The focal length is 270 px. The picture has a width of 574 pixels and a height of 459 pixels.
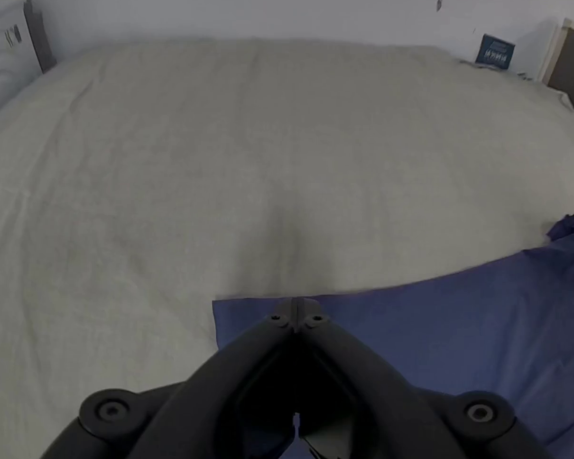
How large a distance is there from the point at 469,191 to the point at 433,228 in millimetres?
100

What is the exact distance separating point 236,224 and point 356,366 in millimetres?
222

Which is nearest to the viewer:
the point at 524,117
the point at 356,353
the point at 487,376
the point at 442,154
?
the point at 356,353

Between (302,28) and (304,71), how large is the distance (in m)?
0.383

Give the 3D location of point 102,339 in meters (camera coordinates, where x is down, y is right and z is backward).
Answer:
(0.109, -0.168, -0.201)

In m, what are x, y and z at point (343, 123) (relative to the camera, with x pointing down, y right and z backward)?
(-0.160, 0.087, -0.381)

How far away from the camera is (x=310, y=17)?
675 millimetres

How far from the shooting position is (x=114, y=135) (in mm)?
359

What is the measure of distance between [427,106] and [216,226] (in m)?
0.439

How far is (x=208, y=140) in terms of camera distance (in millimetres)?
351

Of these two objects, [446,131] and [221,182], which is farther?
[446,131]

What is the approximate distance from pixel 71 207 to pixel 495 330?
1.641ft

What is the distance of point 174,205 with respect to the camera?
11.27 inches

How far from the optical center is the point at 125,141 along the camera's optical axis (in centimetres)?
35.0

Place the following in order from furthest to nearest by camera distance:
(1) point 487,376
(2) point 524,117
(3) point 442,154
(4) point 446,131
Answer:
(2) point 524,117 → (4) point 446,131 → (3) point 442,154 → (1) point 487,376

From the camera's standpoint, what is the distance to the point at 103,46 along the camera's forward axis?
27.48 inches

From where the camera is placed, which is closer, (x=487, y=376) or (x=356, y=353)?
(x=356, y=353)

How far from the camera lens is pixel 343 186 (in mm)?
306

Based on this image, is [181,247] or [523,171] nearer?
[181,247]

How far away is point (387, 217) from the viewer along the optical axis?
0.928 ft

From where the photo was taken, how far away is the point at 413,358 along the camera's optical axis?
196mm

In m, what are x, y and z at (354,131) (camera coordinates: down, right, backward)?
(-0.144, 0.100, -0.370)

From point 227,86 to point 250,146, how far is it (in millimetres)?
203
